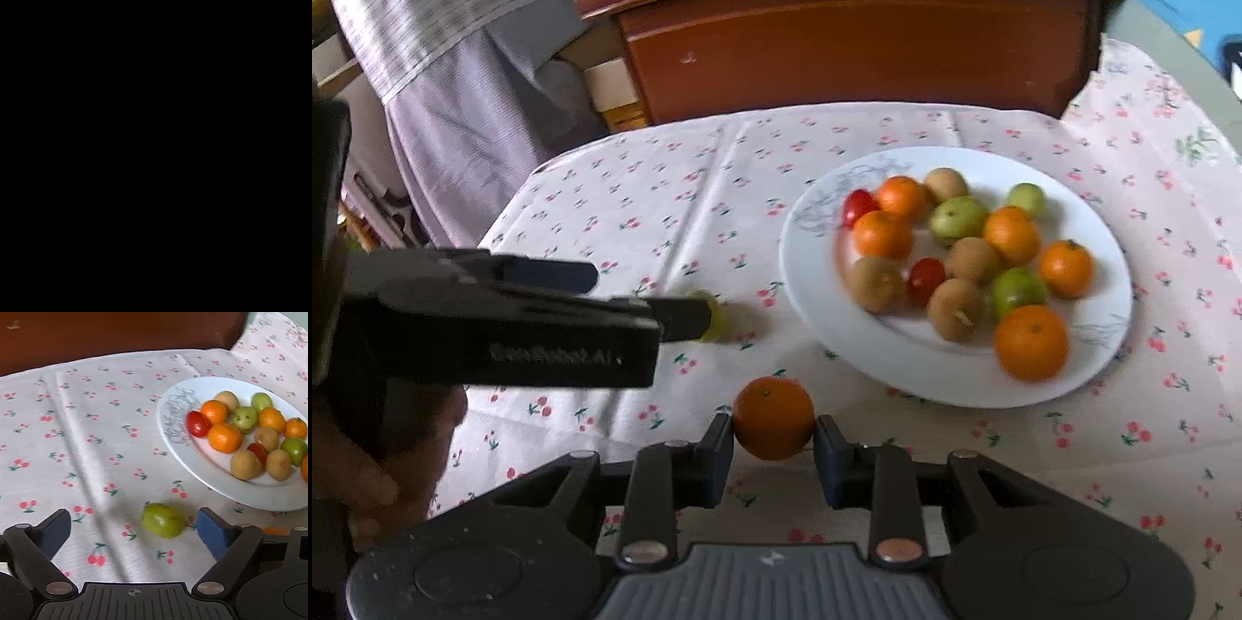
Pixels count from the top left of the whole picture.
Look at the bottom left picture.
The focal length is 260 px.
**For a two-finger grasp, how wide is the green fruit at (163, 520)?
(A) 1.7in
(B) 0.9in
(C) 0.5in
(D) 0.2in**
B

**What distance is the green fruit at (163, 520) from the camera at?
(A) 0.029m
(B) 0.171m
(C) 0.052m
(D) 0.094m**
B

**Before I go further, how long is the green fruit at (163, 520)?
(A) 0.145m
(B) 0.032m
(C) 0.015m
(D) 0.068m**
B

